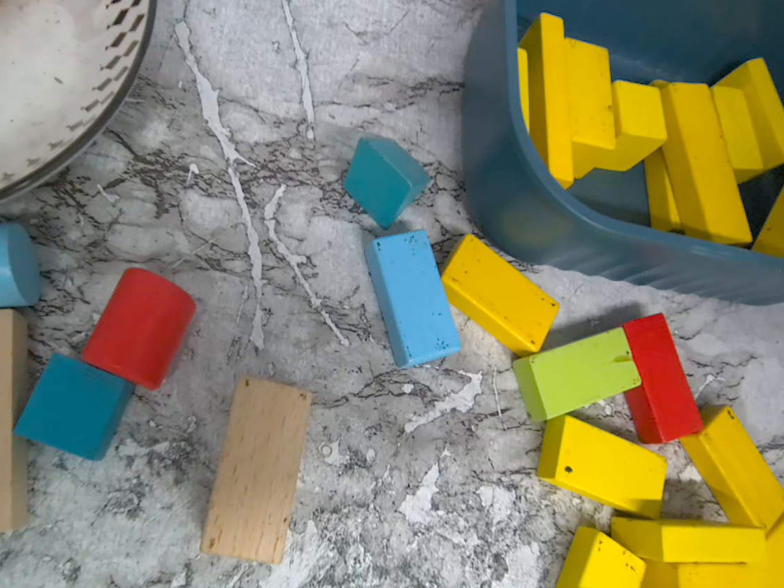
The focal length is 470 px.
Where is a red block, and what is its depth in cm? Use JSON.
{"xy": [135, 342], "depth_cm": 16.9}
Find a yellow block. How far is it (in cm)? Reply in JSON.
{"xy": [489, 289], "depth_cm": 22.3}
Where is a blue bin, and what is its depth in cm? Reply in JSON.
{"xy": [685, 6], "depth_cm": 26.0}
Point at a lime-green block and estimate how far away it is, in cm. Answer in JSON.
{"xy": [578, 373], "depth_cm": 22.5}
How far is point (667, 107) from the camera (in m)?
0.25
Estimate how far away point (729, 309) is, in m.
0.28
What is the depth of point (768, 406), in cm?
26.9
